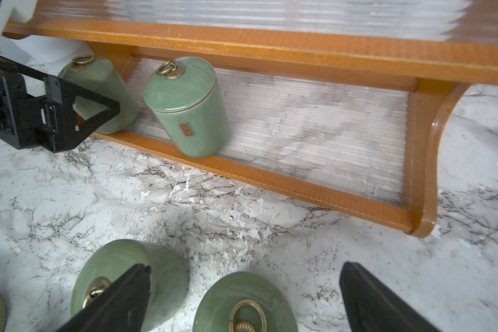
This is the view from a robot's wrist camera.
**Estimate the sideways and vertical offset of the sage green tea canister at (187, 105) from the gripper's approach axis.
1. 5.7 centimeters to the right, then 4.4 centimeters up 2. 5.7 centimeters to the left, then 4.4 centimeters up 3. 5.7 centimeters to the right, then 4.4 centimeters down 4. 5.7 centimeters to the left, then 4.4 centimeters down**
2

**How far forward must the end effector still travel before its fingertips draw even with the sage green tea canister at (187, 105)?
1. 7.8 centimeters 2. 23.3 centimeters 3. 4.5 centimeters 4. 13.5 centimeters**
4

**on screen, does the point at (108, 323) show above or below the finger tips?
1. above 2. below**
2

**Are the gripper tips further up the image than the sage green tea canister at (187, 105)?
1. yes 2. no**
2

